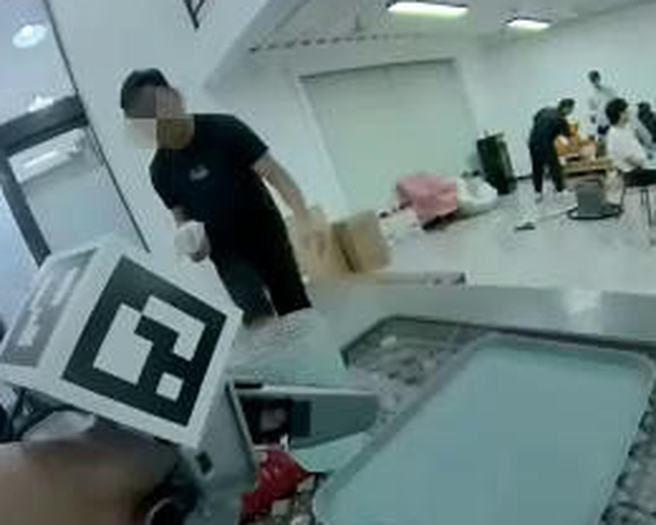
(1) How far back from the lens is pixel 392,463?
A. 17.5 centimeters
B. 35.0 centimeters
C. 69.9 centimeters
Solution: B
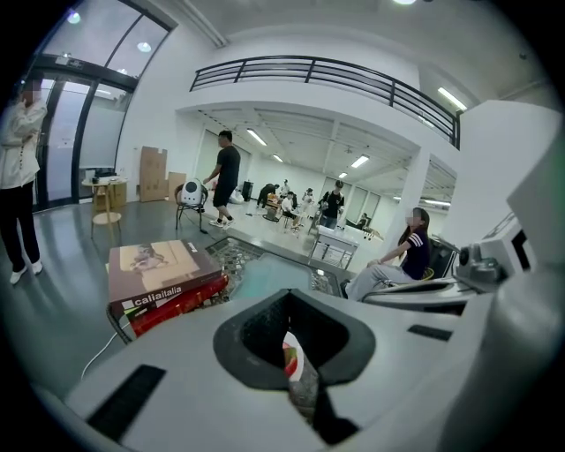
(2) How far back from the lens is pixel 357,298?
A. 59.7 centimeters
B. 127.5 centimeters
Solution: B
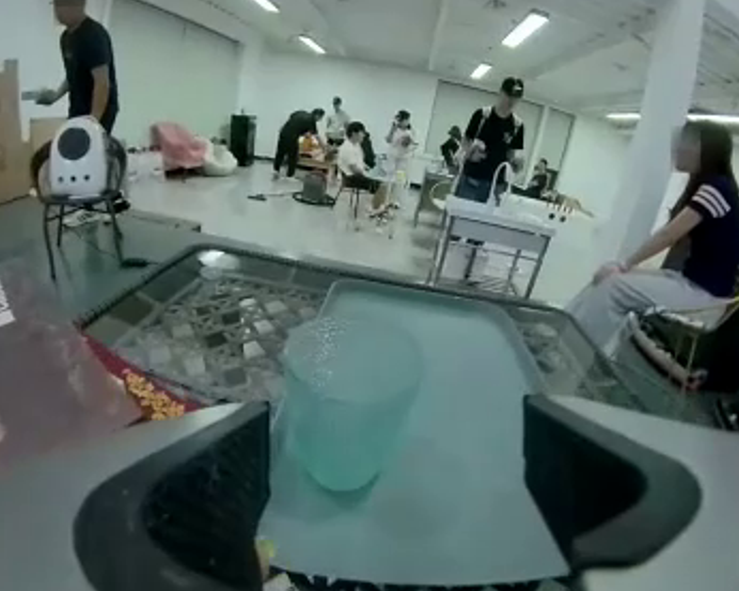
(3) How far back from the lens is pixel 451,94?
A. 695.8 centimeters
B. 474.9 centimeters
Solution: B
